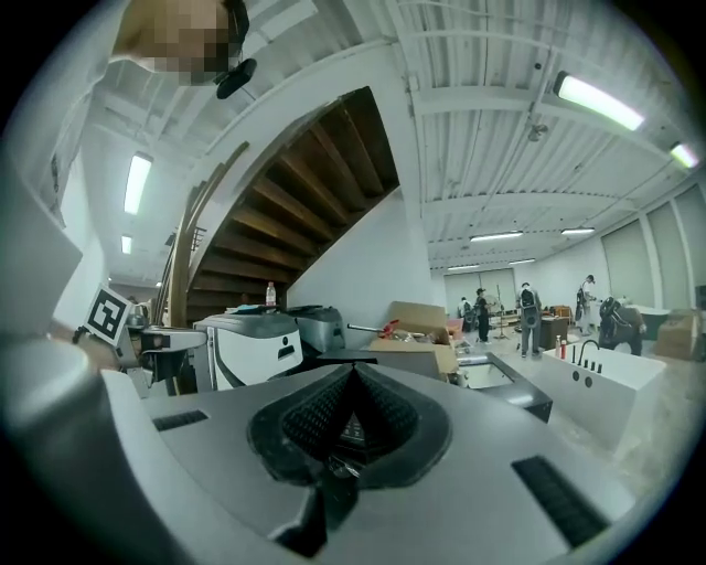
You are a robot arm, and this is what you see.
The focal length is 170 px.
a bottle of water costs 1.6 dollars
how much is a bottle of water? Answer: a bottle of water is 1.6 dollars.
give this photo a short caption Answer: fisheye view of a busy workshop
Relative to the camera, is pixel (x=241, y=150) nearer than pixel (x=255, y=272)? Answer: yes
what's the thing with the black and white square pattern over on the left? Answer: it's a printed square marker, like the fiducial tags used for tracking.
Depth to pixel (x=273, y=270), please. Answer: about 1.90 m
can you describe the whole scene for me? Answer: it's a wide fisheye view of a big white room with a ribbed ceiling and strip lights, with a gripper at the bottom of the frame. a set of brown steps rises behind some grey and white equipment and an open cardboard box. several people are standing or bending over in the background on the right.
Which is further off, the dark wooden staircase near (x=298, y=211) or pixel (x=453, y=279)? Answer: pixel (x=453, y=279)
Is pixel (x=371, y=332) at a shallower depth than pixel (x=324, y=203)? Answer: no
